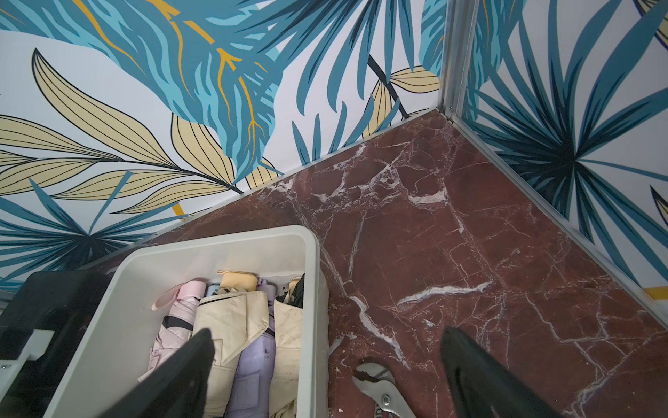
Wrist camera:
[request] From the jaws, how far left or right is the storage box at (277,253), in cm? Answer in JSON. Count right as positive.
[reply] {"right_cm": -7.2}
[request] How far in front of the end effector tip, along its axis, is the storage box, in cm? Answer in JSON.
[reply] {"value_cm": 19.5}
